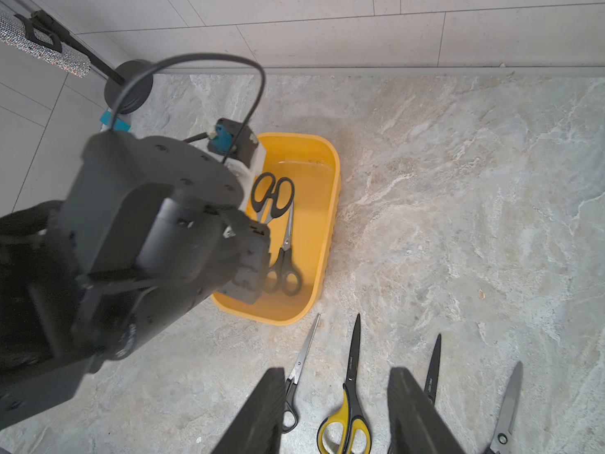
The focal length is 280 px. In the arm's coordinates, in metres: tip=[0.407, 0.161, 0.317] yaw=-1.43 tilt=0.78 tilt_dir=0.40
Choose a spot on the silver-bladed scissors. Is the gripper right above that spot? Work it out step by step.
Silver-bladed scissors: pixel (505, 434)
Going straight down, the gripper lands at: (392, 327)
Error right in the image ≈ 0.125 m
Error up in the image ≈ -0.108 m
Image right, in the arm's axes = (cos(yaw), sin(yaw)) = (cos(-1.43), sin(-1.43)) = (0.140, -0.990)
Image up, in the arm's axes = (-sin(yaw), cos(yaw)) = (0.990, 0.140)
Move = error right * image right + error up * image up = 0.125 * (0.140, -0.990) + (-0.108) * (0.990, 0.140) = (-0.089, -0.139) m
Target = tip + move = (0.407, 0.161) + (-0.089, -0.139) = (0.318, 0.022) m
Distance to move = sqrt((-0.089)^2 + (-0.139)^2) = 0.165 m
Lined up (within 0.02 m)? 0.165 >= 0.02, so no
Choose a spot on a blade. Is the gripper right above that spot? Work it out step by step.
Blade: pixel (431, 382)
Going straight down, the gripper lands at: (392, 327)
Error right in the image ≈ 0.047 m
Error up in the image ≈ -0.061 m
Image right, in the arm's axes = (cos(yaw), sin(yaw)) = (cos(-1.43), sin(-1.43)) = (0.140, -0.990)
Image up, in the arm's axes = (-sin(yaw), cos(yaw)) = (0.990, 0.140)
Move = error right * image right + error up * image up = 0.047 * (0.140, -0.990) + (-0.061) * (0.990, 0.140) = (-0.054, -0.055) m
Target = tip + move = (0.407, 0.161) + (-0.054, -0.055) = (0.353, 0.106) m
Distance to move = sqrt((-0.054)^2 + (-0.055)^2) = 0.077 m
Lined up (within 0.02 m)? 0.077 >= 0.02, so no
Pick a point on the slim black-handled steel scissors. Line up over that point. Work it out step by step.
Slim black-handled steel scissors: pixel (272, 194)
Going straight down, the gripper lands at: (392, 327)
Error right in the image ≈ -0.186 m
Error up in the image ≈ 0.193 m
Image right, in the arm's axes = (cos(yaw), sin(yaw)) = (cos(-1.43), sin(-1.43)) = (0.140, -0.990)
Image up, in the arm's axes = (-sin(yaw), cos(yaw)) = (0.990, 0.140)
Move = error right * image right + error up * image up = -0.186 * (0.140, -0.990) + 0.193 * (0.990, 0.140) = (0.165, 0.211) m
Target = tip + move = (0.407, 0.161) + (0.165, 0.211) = (0.572, 0.372) m
Distance to move = sqrt(0.165^2 + 0.211^2) = 0.268 m
Lined up to begin with (within 0.02 m)? 0.268 >= 0.02, so no
